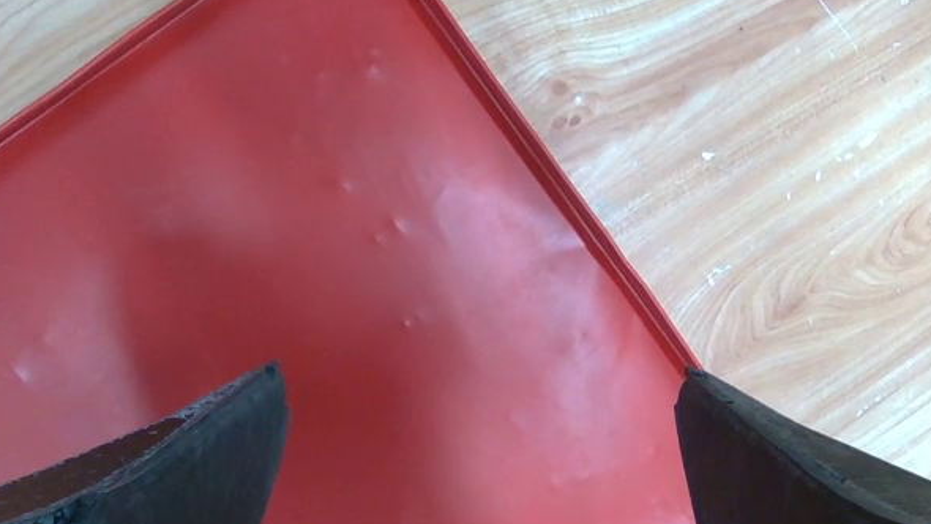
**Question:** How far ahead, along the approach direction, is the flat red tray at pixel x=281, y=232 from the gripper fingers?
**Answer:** The flat red tray at pixel x=281, y=232 lies ahead of the gripper tips, along the gripper axis, by 59 millimeters.

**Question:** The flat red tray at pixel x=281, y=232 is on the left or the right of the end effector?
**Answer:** Measured against the claw, the flat red tray at pixel x=281, y=232 lies left.

